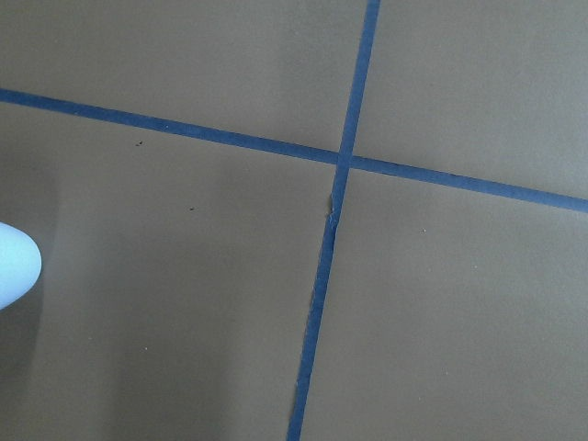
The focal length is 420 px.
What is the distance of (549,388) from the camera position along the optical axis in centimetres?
33.8

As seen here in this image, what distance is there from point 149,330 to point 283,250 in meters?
0.120

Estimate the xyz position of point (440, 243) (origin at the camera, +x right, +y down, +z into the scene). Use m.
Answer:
(0.116, 0.020, 0.338)

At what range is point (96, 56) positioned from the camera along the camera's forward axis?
0.332 meters

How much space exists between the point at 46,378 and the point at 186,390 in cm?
10.6

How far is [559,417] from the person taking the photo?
338mm

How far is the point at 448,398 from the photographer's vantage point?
334mm

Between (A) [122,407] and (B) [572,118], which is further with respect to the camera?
(B) [572,118]

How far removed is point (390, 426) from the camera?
0.332 m

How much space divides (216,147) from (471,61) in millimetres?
218

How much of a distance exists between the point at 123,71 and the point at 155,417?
0.269 m

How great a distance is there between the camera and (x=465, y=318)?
33.7cm

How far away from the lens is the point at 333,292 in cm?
33.3

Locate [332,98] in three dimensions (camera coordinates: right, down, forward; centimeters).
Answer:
(2.9, -9.6, 33.8)

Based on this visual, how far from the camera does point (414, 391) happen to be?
1.094ft

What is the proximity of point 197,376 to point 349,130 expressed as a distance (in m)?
0.225

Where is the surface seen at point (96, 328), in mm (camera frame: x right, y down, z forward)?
(-151, 84, 325)

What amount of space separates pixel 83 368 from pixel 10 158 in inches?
6.73

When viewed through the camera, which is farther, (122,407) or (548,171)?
(548,171)

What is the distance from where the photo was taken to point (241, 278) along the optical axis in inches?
13.01
